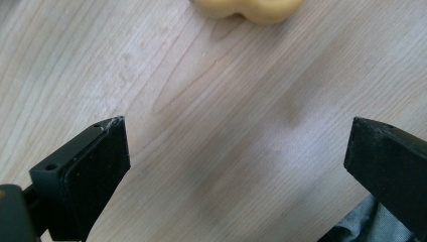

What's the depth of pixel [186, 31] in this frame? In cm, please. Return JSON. {"value_cm": 11.1}
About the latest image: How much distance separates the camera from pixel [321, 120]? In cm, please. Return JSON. {"value_cm": 12.0}
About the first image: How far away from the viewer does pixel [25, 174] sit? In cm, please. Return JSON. {"value_cm": 13.1}
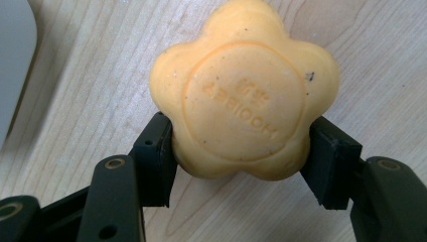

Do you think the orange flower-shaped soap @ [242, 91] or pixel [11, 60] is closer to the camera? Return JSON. {"value": "orange flower-shaped soap @ [242, 91]"}
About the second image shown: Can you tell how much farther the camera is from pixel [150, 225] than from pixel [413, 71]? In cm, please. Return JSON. {"value_cm": 3.0}
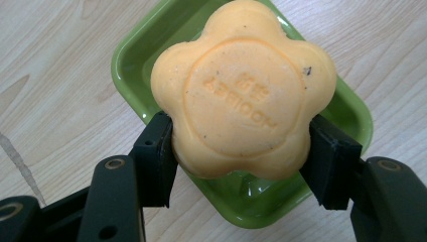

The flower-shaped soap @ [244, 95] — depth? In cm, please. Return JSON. {"value_cm": 6.1}
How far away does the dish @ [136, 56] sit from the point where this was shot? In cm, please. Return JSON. {"value_cm": 11.9}
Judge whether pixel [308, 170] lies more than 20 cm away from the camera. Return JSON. {"value": false}
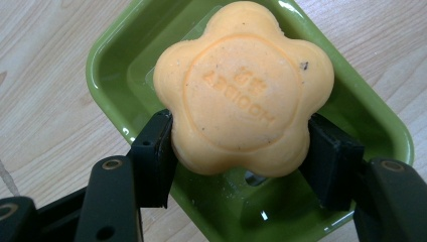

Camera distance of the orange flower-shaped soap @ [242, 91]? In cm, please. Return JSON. {"value_cm": 6.2}
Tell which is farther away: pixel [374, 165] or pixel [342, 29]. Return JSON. {"value": "pixel [342, 29]"}
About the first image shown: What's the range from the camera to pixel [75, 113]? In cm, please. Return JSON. {"value_cm": 12.2}
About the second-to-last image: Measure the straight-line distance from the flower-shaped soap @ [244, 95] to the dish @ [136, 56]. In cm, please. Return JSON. {"value_cm": 8.2}
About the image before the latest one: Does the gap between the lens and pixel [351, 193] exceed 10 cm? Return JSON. {"value": false}
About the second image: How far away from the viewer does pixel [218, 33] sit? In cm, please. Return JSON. {"value_cm": 6.3}
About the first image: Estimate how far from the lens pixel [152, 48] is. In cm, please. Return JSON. {"value_cm": 11.4}
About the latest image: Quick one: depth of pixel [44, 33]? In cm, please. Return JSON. {"value_cm": 14.2}
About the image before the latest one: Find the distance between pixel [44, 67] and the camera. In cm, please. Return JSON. {"value_cm": 16.7}
